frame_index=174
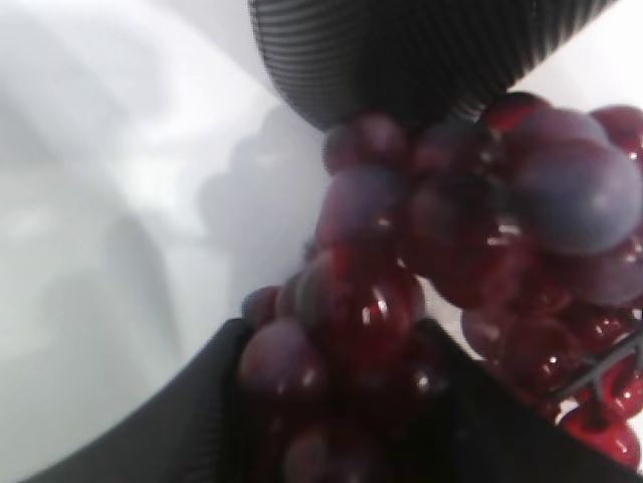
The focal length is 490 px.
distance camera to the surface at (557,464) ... 65 millimetres.
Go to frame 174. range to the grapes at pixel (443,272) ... 90 millimetres.
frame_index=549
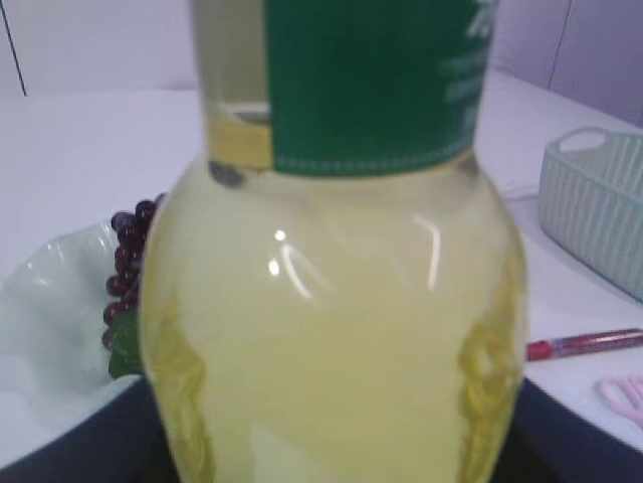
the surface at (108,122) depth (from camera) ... 806 millimetres.
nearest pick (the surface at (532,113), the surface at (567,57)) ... The surface at (532,113).
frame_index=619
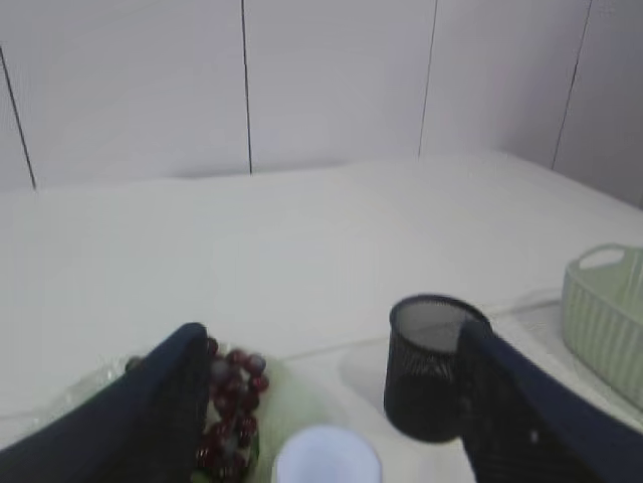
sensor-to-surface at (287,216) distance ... 807 millimetres.
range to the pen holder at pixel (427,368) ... 398 millimetres.
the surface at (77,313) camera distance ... 572 millimetres.
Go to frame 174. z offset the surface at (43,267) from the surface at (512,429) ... 63 millimetres.
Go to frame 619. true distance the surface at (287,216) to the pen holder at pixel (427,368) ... 452 millimetres.
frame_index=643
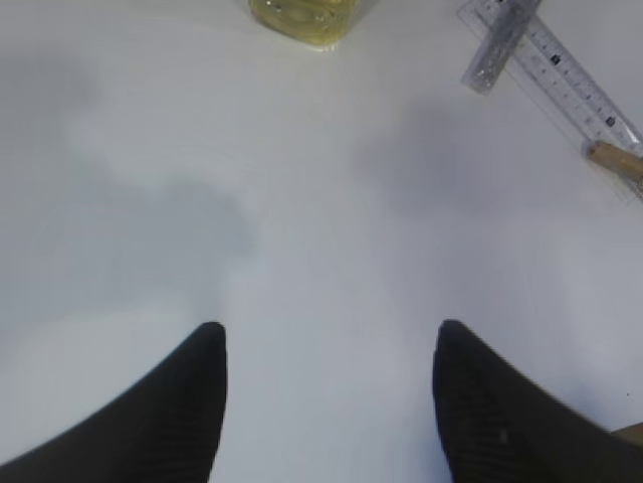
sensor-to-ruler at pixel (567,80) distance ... 316 millimetres.
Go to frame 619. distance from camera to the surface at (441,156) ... 1086 millimetres.
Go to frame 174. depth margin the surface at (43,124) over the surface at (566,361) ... 23 millimetres.
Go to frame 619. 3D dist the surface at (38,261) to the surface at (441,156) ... 791 millimetres.
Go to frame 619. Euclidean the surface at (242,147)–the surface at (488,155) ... 541 millimetres.
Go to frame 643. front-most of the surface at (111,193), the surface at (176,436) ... The surface at (176,436).
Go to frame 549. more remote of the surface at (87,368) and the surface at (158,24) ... The surface at (158,24).
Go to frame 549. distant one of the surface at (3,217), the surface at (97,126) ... The surface at (97,126).
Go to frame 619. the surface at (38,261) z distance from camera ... 671 millimetres.
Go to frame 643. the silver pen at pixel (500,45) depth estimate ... 312 millimetres.
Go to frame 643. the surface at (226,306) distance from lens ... 280 millimetres.
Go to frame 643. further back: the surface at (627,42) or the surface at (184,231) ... The surface at (627,42).
